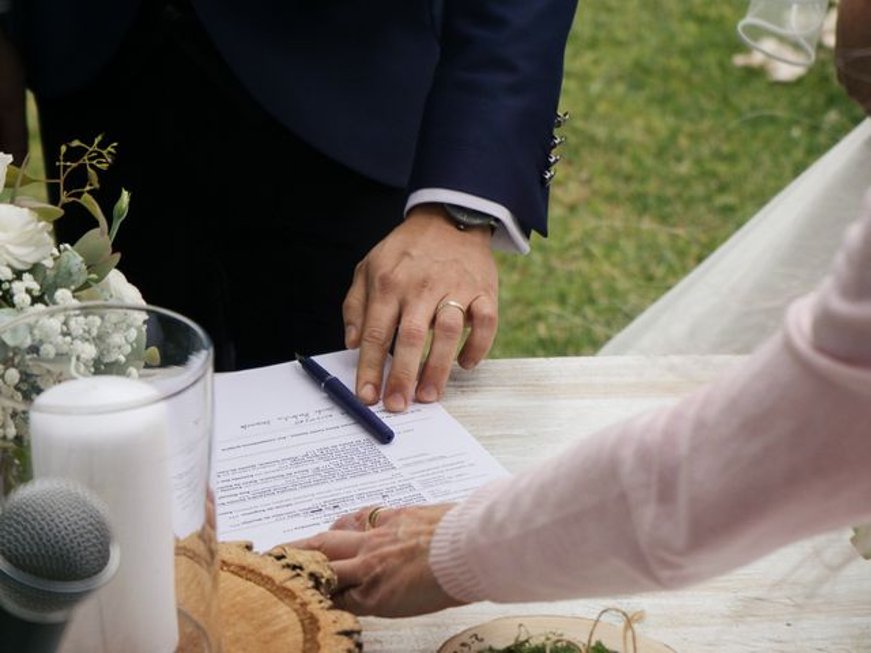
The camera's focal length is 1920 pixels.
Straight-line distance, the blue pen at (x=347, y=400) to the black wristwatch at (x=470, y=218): 0.27 m.
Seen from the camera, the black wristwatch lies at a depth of 1.83 m.
